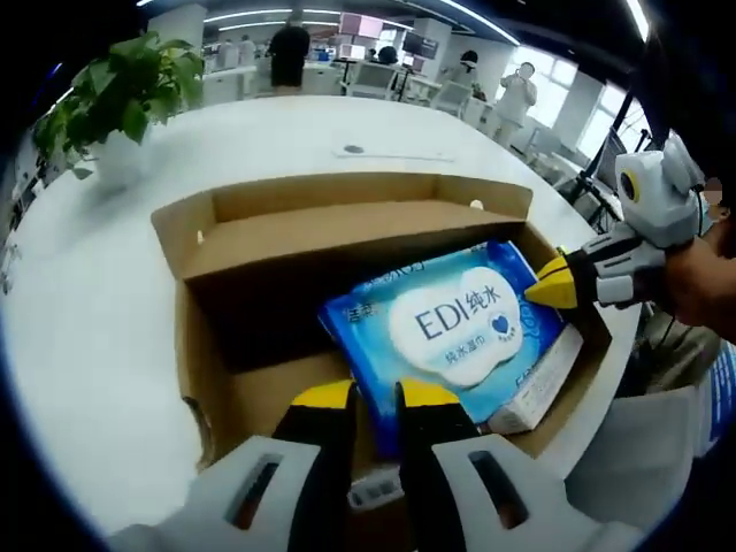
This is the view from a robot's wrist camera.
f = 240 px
[request] Find the distance between the small white paper slip at pixel (541, 390) and the camera. Use a full sentence.
[reply] From the look of it, the small white paper slip at pixel (541, 390) is 12.3cm from the camera.
[request] Need depth of the white cloud-shaped label at pixel (454, 328) from the camera. Use a full sentence.
[reply] The distance between the lens and the white cloud-shaped label at pixel (454, 328) is 13.8cm.
[request] What distance separates the open brown cardboard shoe box at pixel (247, 390) from the camera? Use a full sentence.
[reply] The depth of the open brown cardboard shoe box at pixel (247, 390) is 14.3cm.
[request] I'd like to know how much farther the point at (432, 128) is than the point at (565, 276) from where the camera is. Use a full sentence.
[reply] Behind the point at (565, 276), at a greater camera distance, sits the point at (432, 128), by 52.3cm.
